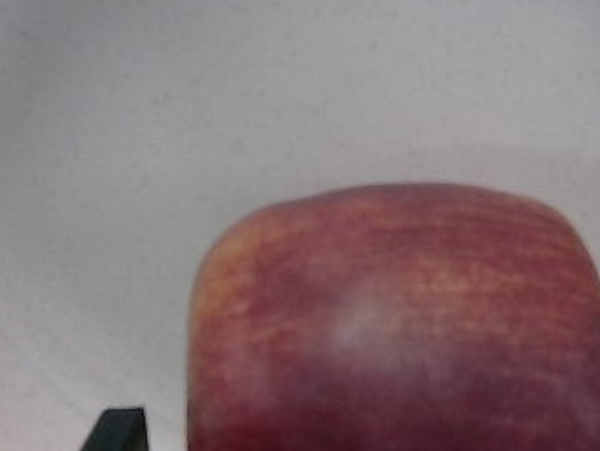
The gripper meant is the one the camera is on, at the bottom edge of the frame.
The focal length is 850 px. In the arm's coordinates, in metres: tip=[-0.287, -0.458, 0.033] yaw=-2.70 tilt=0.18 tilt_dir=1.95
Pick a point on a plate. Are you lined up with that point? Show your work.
Plate: pixel (80, 26)
Where the gripper would land: (401, 430)
Gap right in the image ≈ -0.060 m
Gap up in the image ≈ 0.072 m
Image right, in the arm's axes = (cos(yaw), sin(yaw)) = (cos(-2.70), sin(-2.70)) = (-0.904, -0.427)
Image up, in the arm's axes = (-sin(yaw), cos(yaw)) = (0.427, -0.904)
Move = gap right × image right + gap up × image up = -0.060 × (-0.904, -0.427) + 0.072 × (0.427, -0.904) = (0.085, -0.039) m
Goal = tip + move = (-0.287, -0.458) + (0.085, -0.039) = (-0.202, -0.497) m
Length of the move = √(0.085² + (-0.039)²) = 0.094 m
Lined up (within 0.02 m)? 0.094 ≥ 0.02, so no
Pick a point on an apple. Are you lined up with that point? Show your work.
Apple: pixel (408, 377)
Where the gripper would land: (401, 430)
Gap right in the image ≈ -0.001 m
Gap up in the image ≈ 0.035 m
Image right, in the arm's axes = (cos(yaw), sin(yaw)) = (cos(-2.70), sin(-2.70)) = (-0.904, -0.427)
Image up, in the arm's axes = (-sin(yaw), cos(yaw)) = (0.427, -0.904)
Move = gap right × image right + gap up × image up = -0.001 × (-0.904, -0.427) + 0.035 × (0.427, -0.904) = (0.016, -0.031) m
Goal = tip + move = (-0.287, -0.458) + (0.016, -0.031) = (-0.271, -0.489) m
Length of the move = √(0.016² + (-0.031)²) = 0.035 m
Lined up (within 0.02 m)? 0.035 ≥ 0.02, so no
